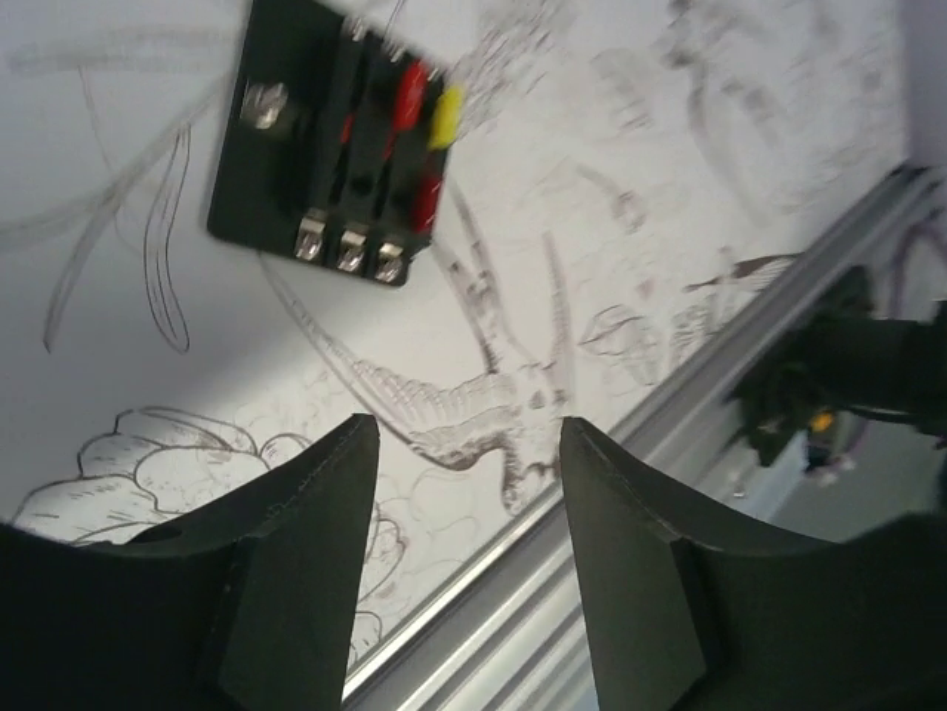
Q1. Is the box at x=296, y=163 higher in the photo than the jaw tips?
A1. Yes

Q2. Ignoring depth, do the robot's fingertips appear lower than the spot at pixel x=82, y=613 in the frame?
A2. No

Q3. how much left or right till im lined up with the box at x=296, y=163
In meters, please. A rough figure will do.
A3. Left 0.05 meters

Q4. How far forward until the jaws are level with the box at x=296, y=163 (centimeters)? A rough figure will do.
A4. 8 centimeters

